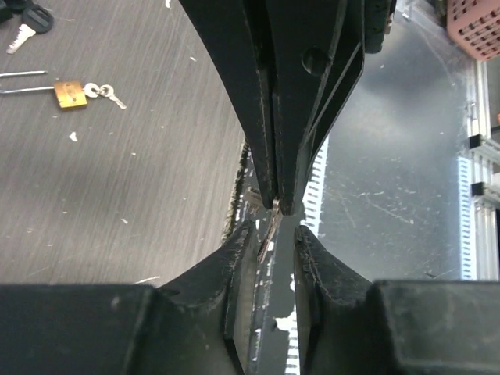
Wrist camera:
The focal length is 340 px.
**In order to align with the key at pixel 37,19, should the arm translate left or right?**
Left

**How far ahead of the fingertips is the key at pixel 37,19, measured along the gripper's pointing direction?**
Around 0.293 meters

